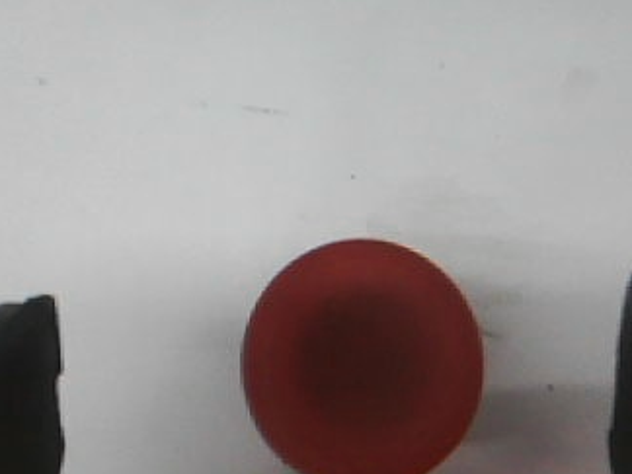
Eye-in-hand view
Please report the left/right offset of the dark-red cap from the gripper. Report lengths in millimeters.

5 millimeters to the right.

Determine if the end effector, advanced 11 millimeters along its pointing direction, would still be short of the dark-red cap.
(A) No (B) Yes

B

